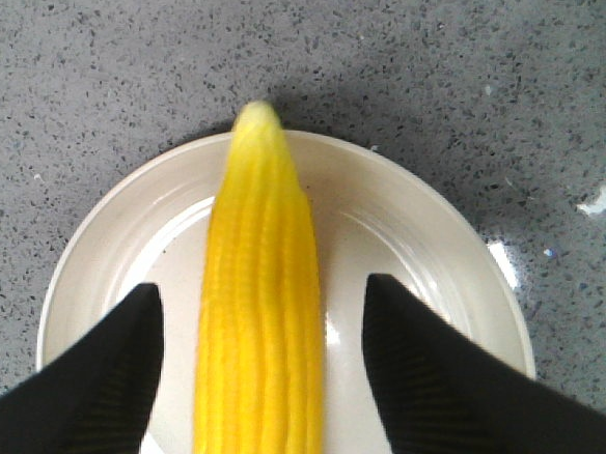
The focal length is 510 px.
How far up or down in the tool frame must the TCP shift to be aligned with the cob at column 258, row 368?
Move 45 millimetres down.
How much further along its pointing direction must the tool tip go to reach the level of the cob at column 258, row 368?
Estimated 33 millimetres.
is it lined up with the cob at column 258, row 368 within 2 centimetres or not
No
